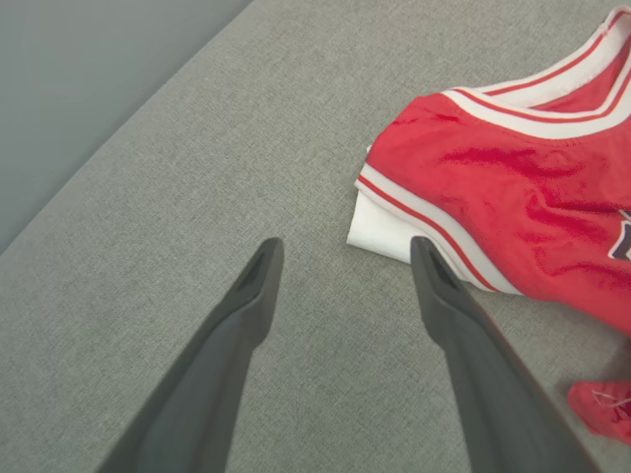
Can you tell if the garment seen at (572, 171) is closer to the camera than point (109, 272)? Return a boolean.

true

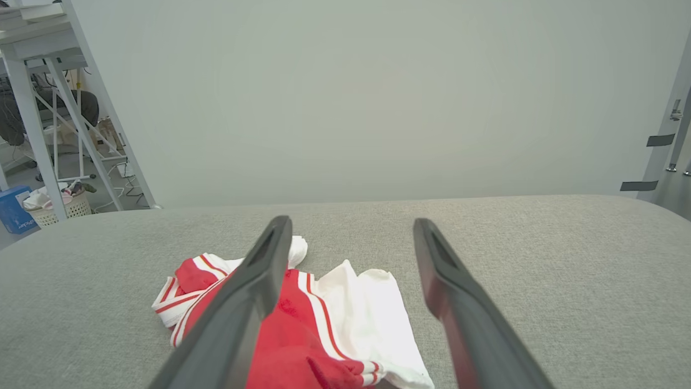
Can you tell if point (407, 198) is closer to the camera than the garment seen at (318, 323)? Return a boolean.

false

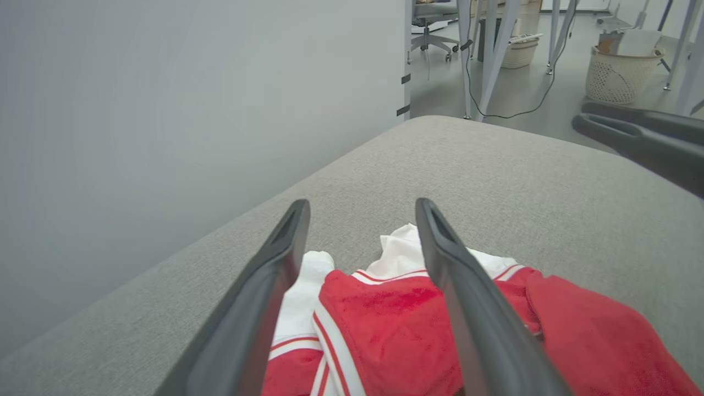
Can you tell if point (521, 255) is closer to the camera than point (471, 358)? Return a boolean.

false

